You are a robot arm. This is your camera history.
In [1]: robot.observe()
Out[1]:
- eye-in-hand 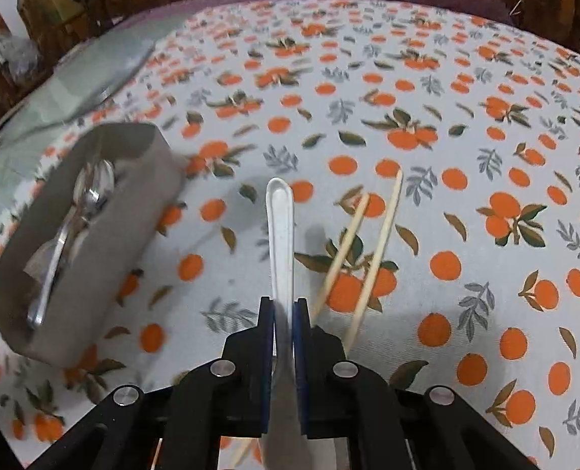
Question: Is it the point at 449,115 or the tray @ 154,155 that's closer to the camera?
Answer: tray @ 154,155

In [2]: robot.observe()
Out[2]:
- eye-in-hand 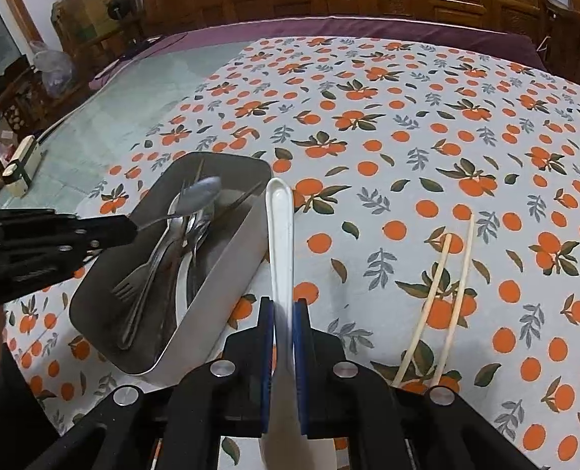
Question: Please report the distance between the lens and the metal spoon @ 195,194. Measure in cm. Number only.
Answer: 27.1

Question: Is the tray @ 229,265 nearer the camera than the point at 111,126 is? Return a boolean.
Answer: true

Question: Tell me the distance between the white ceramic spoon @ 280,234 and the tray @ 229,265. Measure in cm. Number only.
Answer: 10.2

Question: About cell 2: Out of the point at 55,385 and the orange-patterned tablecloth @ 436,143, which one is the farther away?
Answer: orange-patterned tablecloth @ 436,143

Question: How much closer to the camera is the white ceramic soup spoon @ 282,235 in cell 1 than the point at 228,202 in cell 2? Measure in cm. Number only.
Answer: 17.2

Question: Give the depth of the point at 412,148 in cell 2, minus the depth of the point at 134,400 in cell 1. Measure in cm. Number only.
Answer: 25.9

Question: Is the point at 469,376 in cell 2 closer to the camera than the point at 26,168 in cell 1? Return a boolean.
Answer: true

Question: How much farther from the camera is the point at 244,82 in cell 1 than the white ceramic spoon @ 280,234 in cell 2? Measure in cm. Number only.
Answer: 19.1

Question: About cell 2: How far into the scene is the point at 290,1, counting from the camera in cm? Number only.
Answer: 108.5

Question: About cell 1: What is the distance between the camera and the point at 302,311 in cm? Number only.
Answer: 11.3

